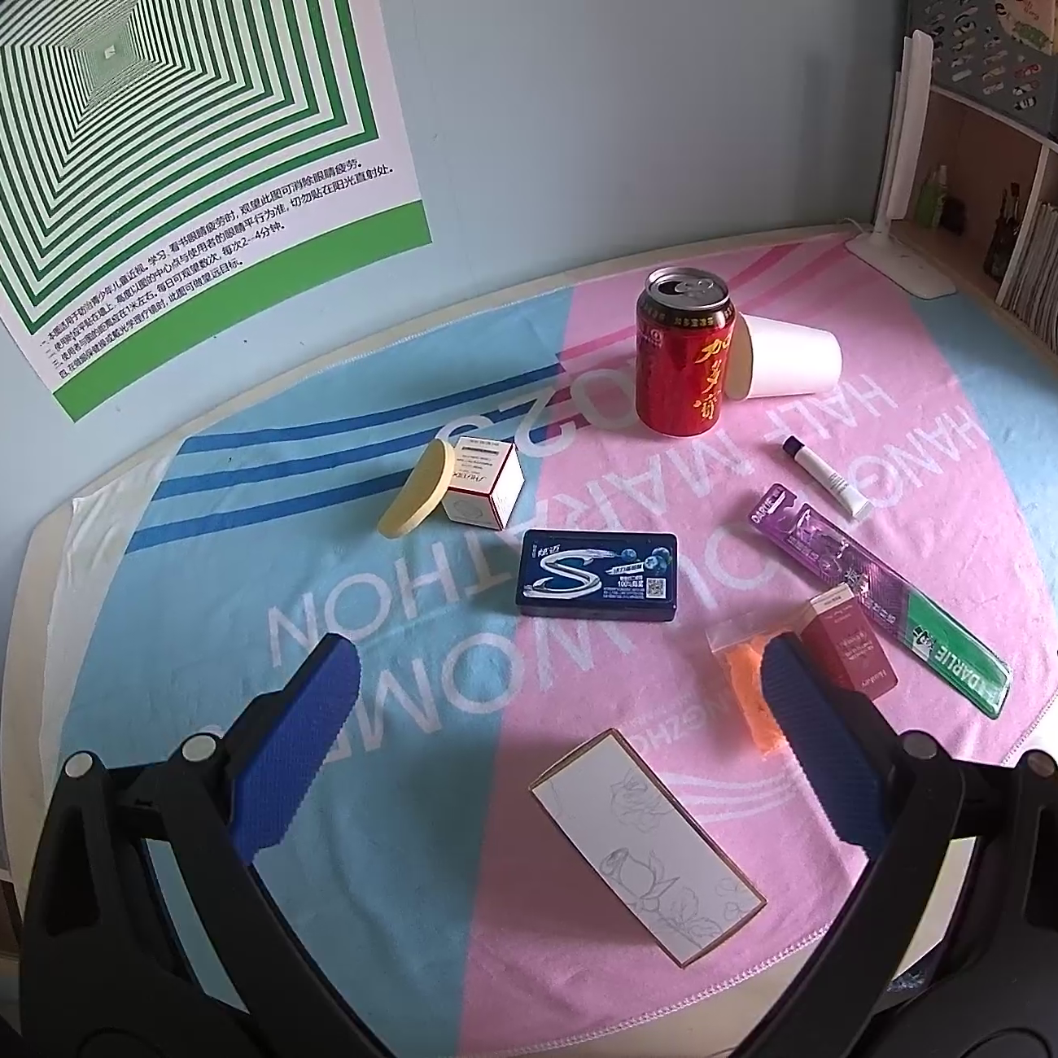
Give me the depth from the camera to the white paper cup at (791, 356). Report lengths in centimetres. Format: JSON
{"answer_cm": 33.7}

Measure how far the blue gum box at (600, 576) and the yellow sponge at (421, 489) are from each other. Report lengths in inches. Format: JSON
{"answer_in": 4.8}

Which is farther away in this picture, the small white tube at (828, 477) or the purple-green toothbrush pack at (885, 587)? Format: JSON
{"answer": "small white tube"}

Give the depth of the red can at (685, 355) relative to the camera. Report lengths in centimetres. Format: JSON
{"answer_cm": 29.8}

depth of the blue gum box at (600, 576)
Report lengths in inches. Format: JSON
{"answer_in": 11.2}

